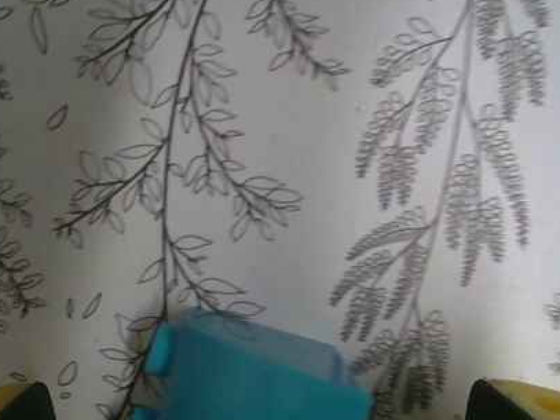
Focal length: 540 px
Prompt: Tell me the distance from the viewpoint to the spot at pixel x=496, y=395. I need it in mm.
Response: approximately 85 millimetres

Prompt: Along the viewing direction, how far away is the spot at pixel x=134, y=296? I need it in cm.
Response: approximately 10.3 centimetres

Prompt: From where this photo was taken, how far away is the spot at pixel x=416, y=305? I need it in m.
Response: approximately 0.106 metres

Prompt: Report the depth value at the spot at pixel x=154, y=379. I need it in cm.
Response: approximately 10.3 centimetres

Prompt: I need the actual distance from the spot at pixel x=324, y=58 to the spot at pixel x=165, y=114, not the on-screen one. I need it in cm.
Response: approximately 3.3 centimetres

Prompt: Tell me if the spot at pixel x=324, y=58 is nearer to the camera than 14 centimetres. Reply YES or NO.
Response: YES

